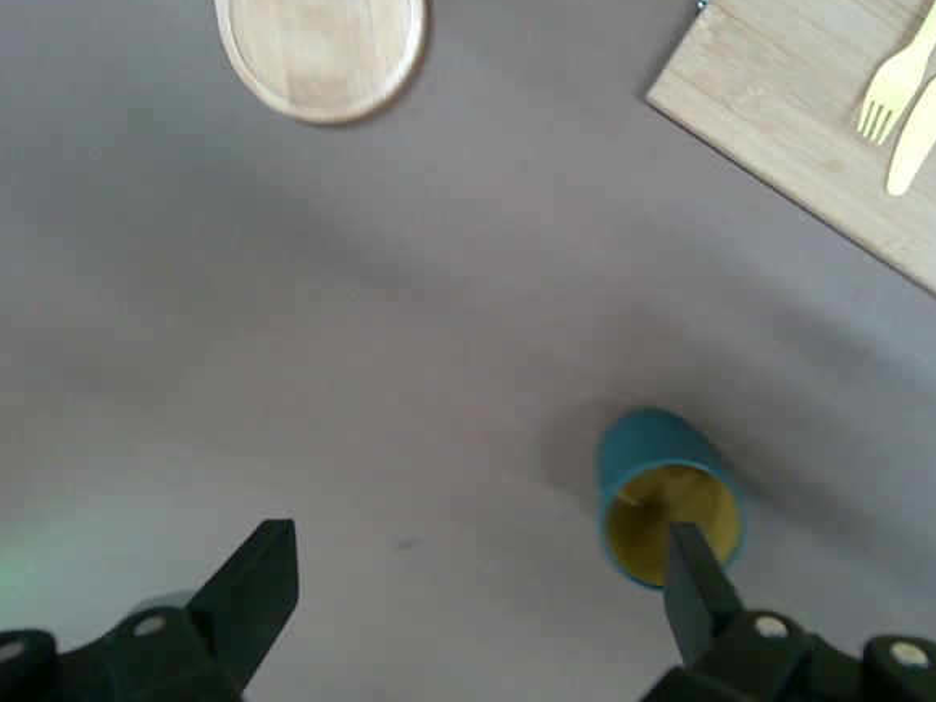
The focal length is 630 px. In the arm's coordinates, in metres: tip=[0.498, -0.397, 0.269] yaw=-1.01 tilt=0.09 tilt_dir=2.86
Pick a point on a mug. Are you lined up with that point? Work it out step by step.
Mug: pixel (668, 494)
Spot straight below the gripper: (533, 350)
Error right in the picture ≈ 0.093 m
Error up in the picture ≈ -0.101 m
Picture right, in the arm's axes = (cos(yaw), sin(yaw)) = (cos(-1.01), sin(-1.01)) = (0.532, -0.847)
Picture up, in the arm's axes = (-sin(yaw), cos(yaw)) = (0.847, 0.532)
Move = error right × picture right + error up × picture up = 0.093 × (0.532, -0.847) + (-0.101) × (0.847, 0.532) = (-0.036, -0.133) m
New position = tip + move = (0.498, -0.397) + (-0.036, -0.133) = (0.462, -0.530) m
Length of the move = √((-0.036)² + (-0.133)²) = 0.138 m
Lined up (within 0.02 m)? 0.138 ≥ 0.02, so no
